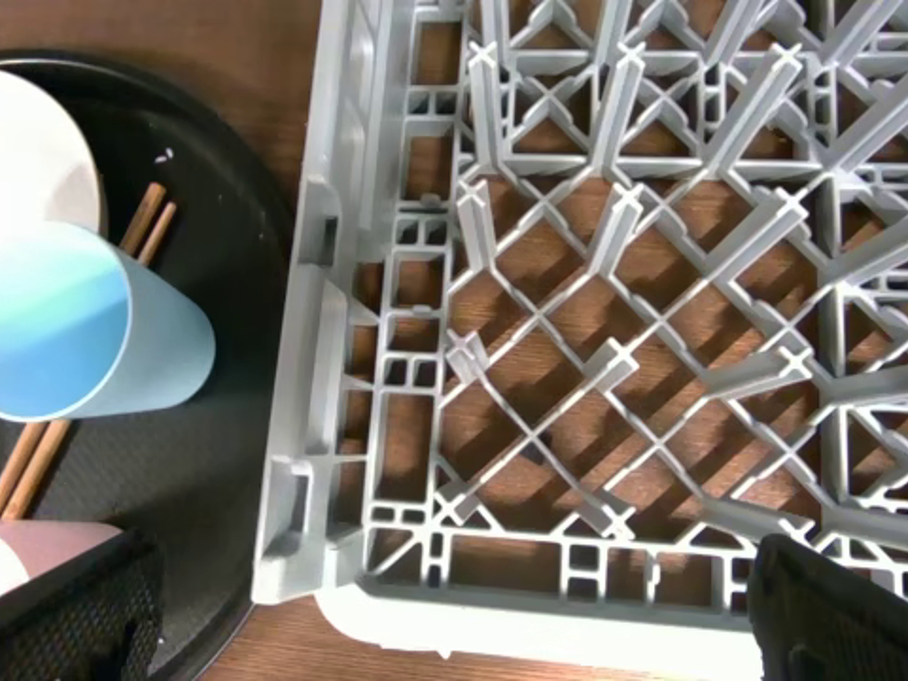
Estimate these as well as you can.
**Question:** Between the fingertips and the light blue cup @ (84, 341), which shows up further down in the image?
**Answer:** In the image, the fingertips appear further down.

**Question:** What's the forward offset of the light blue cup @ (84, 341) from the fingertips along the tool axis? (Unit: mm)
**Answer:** Estimated 186mm.

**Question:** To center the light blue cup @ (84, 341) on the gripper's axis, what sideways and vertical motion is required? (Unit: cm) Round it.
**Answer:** Move the gripper 17cm to the left and 5cm down.

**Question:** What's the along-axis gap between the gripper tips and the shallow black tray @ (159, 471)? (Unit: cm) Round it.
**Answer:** About 18cm.

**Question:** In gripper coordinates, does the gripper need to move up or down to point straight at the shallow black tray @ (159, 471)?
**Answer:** It's down.

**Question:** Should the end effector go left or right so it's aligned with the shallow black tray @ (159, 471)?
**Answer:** Pretty sure it's left.

